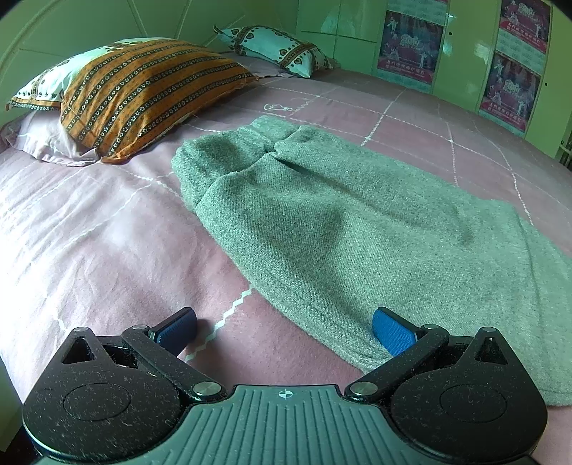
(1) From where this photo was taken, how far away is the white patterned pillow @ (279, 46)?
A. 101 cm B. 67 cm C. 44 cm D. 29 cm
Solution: B
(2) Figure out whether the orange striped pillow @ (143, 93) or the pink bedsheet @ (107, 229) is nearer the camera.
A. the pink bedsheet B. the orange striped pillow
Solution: A
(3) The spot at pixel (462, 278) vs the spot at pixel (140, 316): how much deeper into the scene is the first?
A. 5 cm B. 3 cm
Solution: B
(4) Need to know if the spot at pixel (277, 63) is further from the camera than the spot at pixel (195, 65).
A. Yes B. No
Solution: A
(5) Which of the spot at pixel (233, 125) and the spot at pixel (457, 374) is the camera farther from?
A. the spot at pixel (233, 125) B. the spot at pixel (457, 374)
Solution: A
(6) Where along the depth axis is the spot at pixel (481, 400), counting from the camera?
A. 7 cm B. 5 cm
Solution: B
